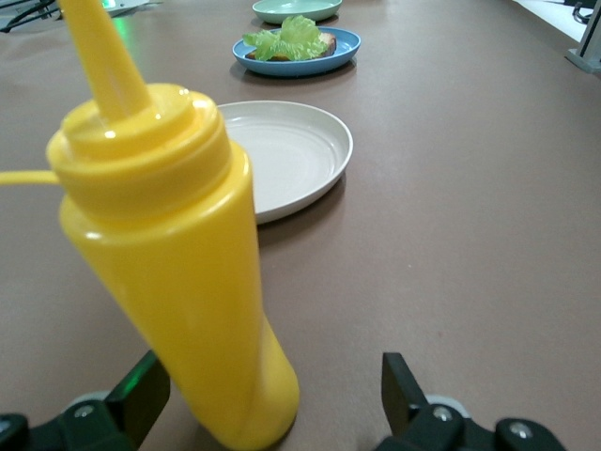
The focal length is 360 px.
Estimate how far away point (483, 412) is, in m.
0.165
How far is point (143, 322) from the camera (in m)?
0.085
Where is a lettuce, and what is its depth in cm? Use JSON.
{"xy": [297, 42], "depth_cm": 53.3}
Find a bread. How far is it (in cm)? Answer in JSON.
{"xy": [329, 38], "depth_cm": 57.6}
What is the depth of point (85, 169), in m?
0.062
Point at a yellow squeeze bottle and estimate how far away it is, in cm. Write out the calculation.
Location: (157, 210)
Endpoints: (73, 243), (253, 204)
Size in pixels = √((253 - 73)² + (243 - 204)²) = 184 px
Actual size ≈ 3.6 cm
Distance from the camera = focal length · actual size / size in pixels = 360 · 3.6 / 184 = 7.0 cm
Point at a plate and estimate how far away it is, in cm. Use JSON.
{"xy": [297, 145], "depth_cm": 34.9}
